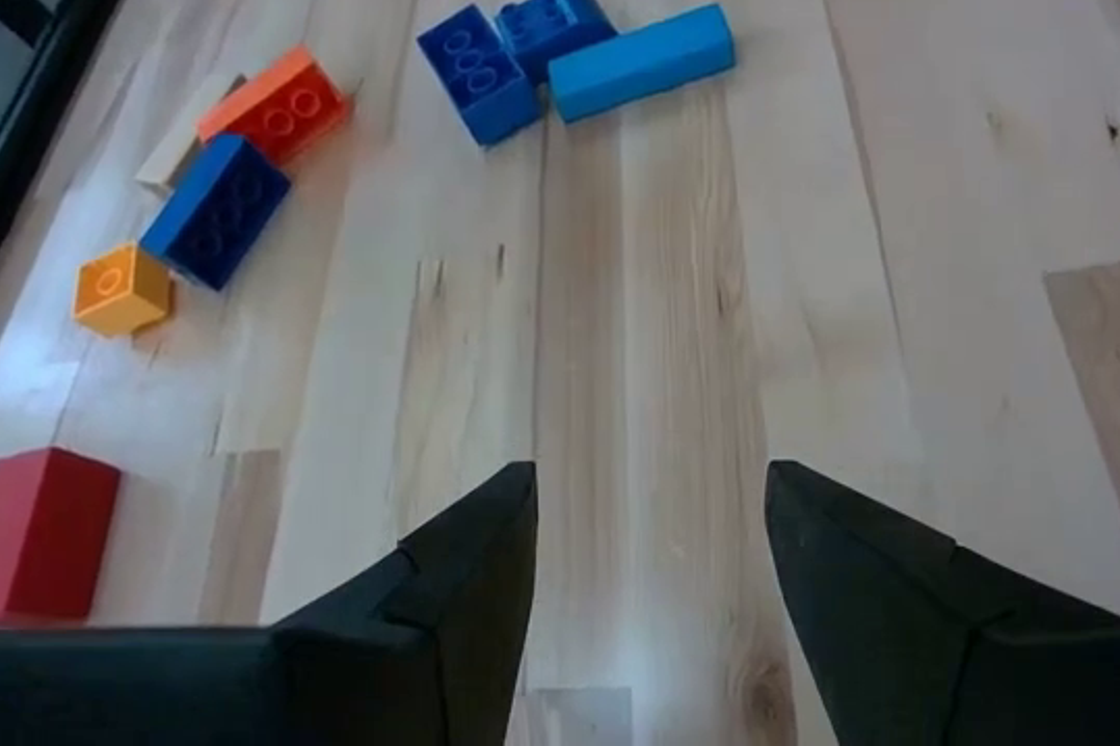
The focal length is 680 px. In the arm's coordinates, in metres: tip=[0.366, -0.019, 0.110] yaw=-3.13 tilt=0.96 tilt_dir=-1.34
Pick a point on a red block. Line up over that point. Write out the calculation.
Red block: at (25, 580)
Going straight down, the gripper lands at: (726, 628)
Offset right in the picture ≈ -0.237 m
Offset up in the picture ≈ 0.023 m
Picture right, in the arm's axes = (cos(yaw), sin(yaw)) = (cos(-3.13), sin(-3.13)) = (-1.000, -0.012)
Picture up, in the arm's axes = (-sin(yaw), cos(yaw)) = (0.012, -1.000)
Move = offset right · picture right + offset up · picture up = -0.237 · (-1.000, -0.012) + 0.023 · (0.012, -1.000) = (0.237, -0.020) m
Goal = tip + move = (0.366, -0.019) + (0.237, -0.020) = (0.603, -0.039) m
Distance to move = √(0.237² + (-0.020)²) = 0.238 m
Lined up before moving (within 0.02 m)? 0.238 ≥ 0.02, so no
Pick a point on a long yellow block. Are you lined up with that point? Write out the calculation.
Long yellow block: at (121, 291)
Going straight down, the gripper lands at: (726, 628)
Offset right in the picture ≈ -0.246 m
Offset up in the picture ≈ 0.150 m
Picture right, in the arm's axes = (cos(yaw), sin(yaw)) = (cos(-3.13), sin(-3.13)) = (-1.000, -0.012)
Picture up, in the arm's axes = (-sin(yaw), cos(yaw)) = (0.012, -1.000)
Move = offset right · picture right + offset up · picture up = -0.246 · (-1.000, -0.012) + 0.150 · (0.012, -1.000) = (0.248, -0.147) m
Goal = tip + move = (0.366, -0.019) + (0.248, -0.147) = (0.614, -0.166) m
Distance to move = √(0.248² + (-0.147)²) = 0.288 m
Lined up (within 0.02 m)? 0.288 ≥ 0.02, so no
